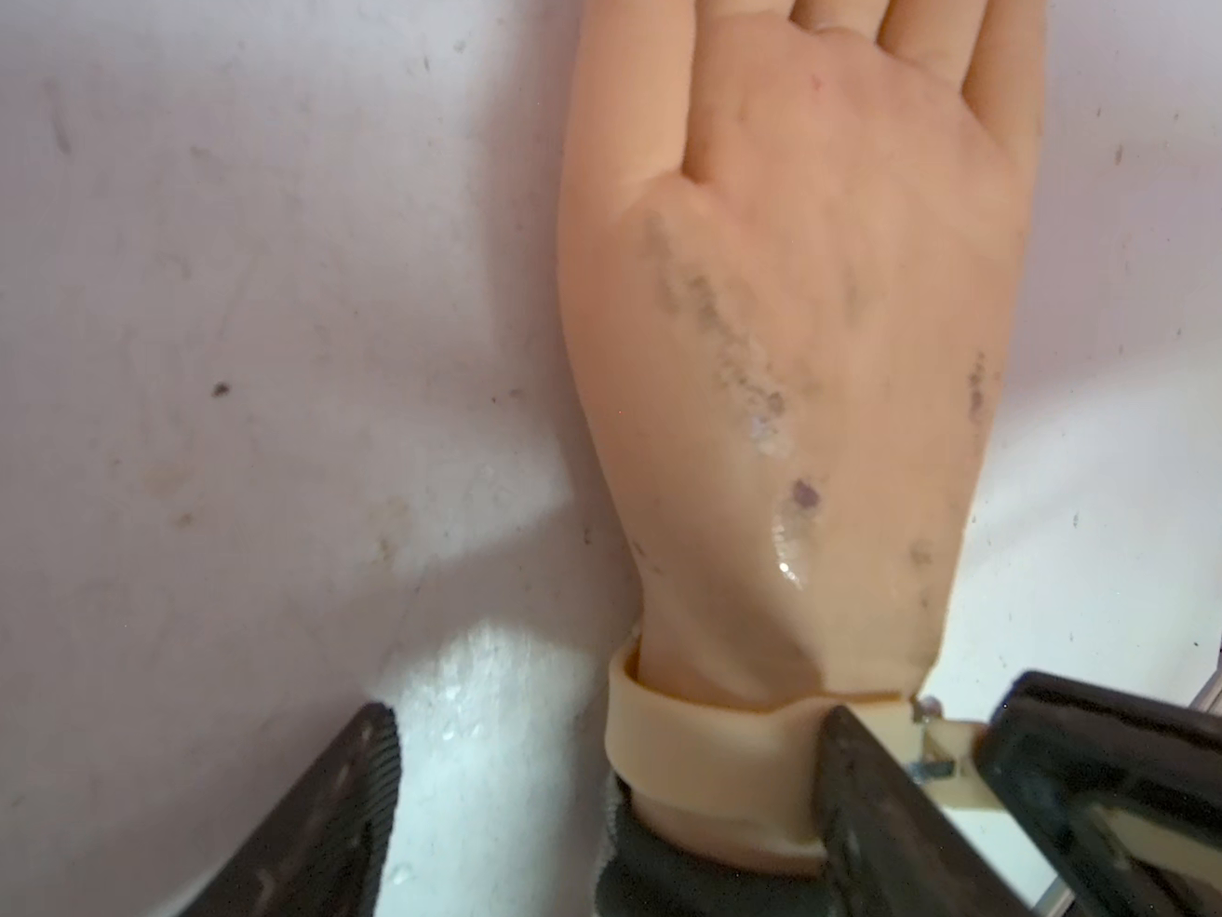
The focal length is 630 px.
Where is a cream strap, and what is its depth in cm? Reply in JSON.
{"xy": [669, 755], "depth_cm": 9.9}
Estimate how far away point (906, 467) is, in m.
0.101
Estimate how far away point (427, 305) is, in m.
0.088
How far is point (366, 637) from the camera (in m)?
0.093
